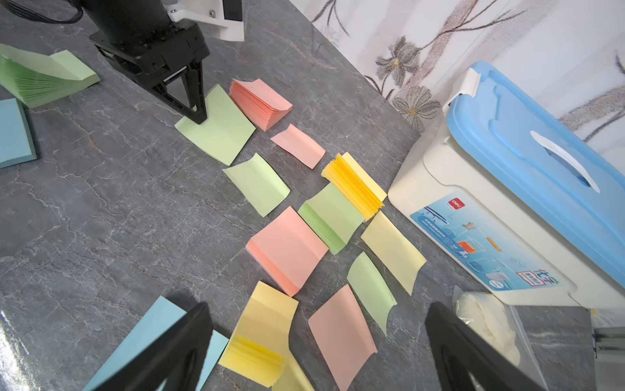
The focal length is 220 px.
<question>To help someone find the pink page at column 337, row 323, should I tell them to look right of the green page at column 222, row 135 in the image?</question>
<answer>Yes</answer>
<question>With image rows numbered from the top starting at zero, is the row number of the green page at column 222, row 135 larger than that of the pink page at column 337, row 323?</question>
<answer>No</answer>
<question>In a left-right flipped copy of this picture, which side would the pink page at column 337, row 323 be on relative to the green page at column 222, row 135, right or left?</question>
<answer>Left</answer>
